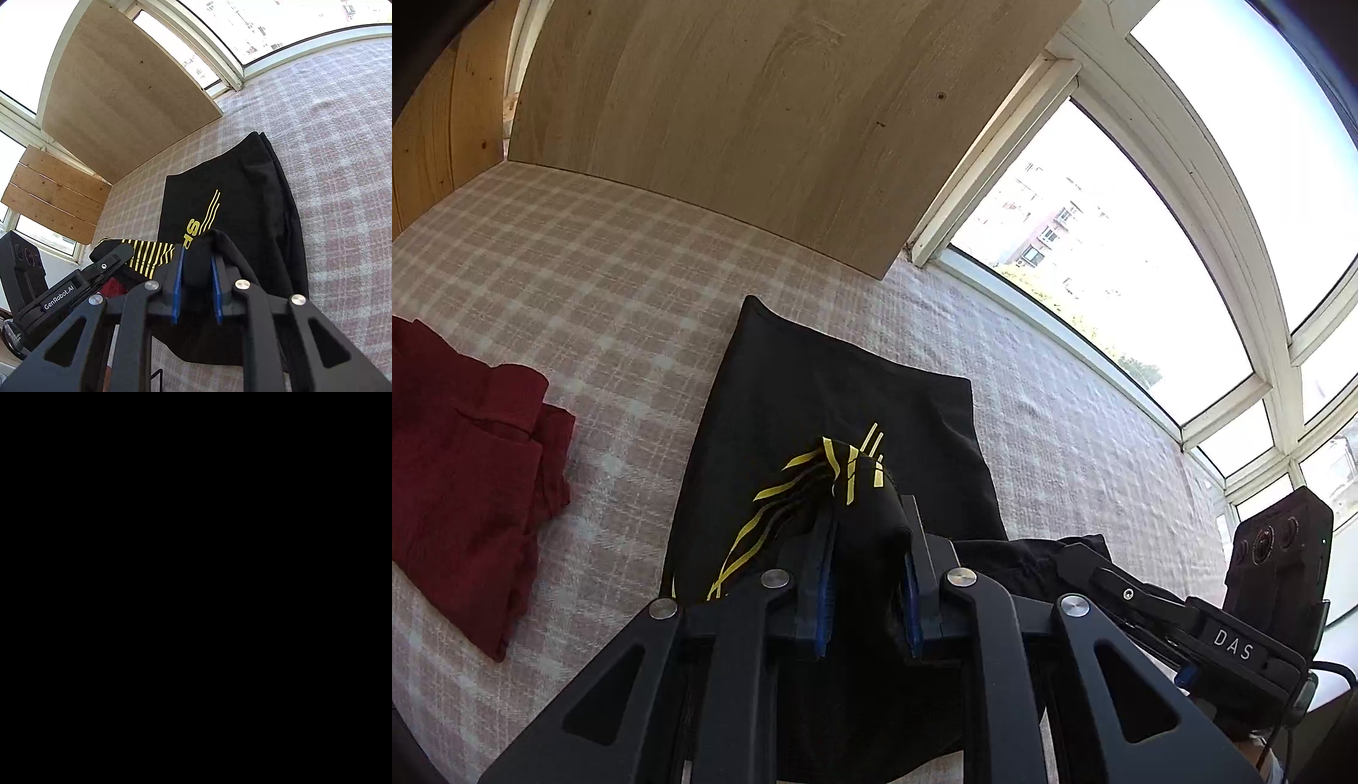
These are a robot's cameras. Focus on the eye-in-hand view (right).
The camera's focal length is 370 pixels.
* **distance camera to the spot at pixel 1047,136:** 33.4 centimetres.
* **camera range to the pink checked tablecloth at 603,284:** 21.7 centimetres.
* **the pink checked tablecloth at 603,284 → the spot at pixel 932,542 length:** 28.1 centimetres.
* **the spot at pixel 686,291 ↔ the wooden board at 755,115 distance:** 18.5 centimetres.
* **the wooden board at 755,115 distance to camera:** 25.3 centimetres.
